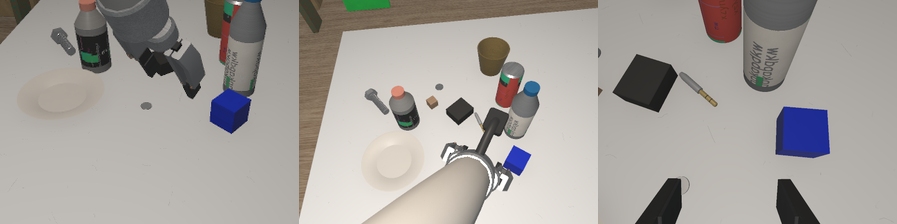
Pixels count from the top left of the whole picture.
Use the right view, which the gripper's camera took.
[INFO] camera-to-coin at pixel x=684, y=184 distance: 205 mm
[INFO] distance the surface at x=733, y=209 to the coin at pixel x=684, y=184: 60 mm
[INFO] closest between the cube at pixel x=802, y=132 and the bottle at pixel x=772, y=39: The bottle
[INFO] d(the bottle at pixel x=772, y=39, the plug at pixel x=697, y=88): 122 mm
[INFO] the plug at pixel x=697, y=88 camera distance: 236 mm
[INFO] the block at pixel x=646, y=82 distance from lens: 217 mm
[INFO] range to the surface at x=645, y=184: 206 mm
[INFO] sensor-to-surface at x=629, y=189 distance: 203 mm
